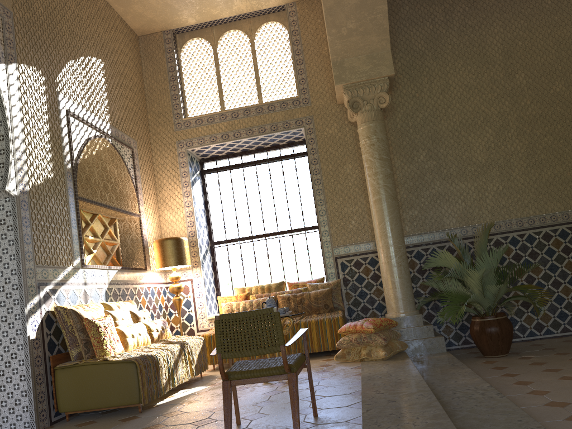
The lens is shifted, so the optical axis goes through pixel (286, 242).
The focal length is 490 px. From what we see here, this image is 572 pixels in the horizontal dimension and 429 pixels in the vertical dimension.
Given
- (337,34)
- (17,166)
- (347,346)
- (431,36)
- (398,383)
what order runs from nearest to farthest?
1. (398,383)
2. (17,166)
3. (347,346)
4. (337,34)
5. (431,36)

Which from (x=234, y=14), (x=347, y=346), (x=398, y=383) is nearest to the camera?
(x=398, y=383)

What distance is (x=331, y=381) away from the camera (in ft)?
22.7

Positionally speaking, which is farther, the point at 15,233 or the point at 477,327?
the point at 477,327

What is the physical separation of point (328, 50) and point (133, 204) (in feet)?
18.3

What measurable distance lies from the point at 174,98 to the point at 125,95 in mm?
1360

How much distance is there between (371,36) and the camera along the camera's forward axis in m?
9.85

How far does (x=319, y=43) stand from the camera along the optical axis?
11384mm

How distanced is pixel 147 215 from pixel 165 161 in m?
1.54

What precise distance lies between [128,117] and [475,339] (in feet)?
27.6

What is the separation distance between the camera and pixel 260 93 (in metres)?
11.7

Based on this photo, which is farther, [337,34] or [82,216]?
[337,34]

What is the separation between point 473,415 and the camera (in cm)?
506

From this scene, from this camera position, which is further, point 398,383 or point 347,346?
point 347,346

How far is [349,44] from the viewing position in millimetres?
9959

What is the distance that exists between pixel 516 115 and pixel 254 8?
6393mm

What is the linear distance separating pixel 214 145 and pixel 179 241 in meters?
2.62

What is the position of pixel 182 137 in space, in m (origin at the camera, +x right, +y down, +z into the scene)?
(-2.45, -2.47, 11.69)

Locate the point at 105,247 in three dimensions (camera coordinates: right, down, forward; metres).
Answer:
(-3.44, 0.10, 9.41)

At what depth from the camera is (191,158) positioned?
11.9m

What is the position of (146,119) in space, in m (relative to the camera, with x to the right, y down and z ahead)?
(-3.31, -2.91, 11.76)

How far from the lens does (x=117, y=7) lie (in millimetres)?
10811

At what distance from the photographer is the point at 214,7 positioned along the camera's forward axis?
446 inches
